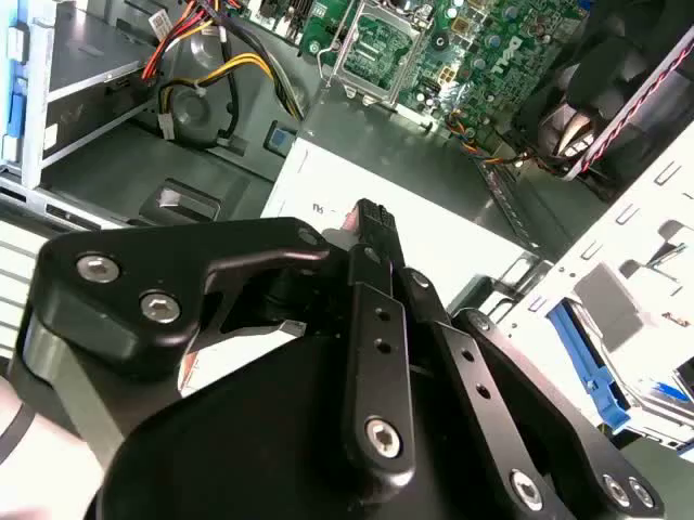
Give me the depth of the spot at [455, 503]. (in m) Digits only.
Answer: 0.068
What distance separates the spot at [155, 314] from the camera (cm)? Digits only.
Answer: 7.0
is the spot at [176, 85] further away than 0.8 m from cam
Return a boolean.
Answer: false
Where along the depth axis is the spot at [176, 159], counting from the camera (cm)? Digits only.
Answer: 32.7
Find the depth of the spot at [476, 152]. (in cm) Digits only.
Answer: 32.9
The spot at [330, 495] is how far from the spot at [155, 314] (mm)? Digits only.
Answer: 39
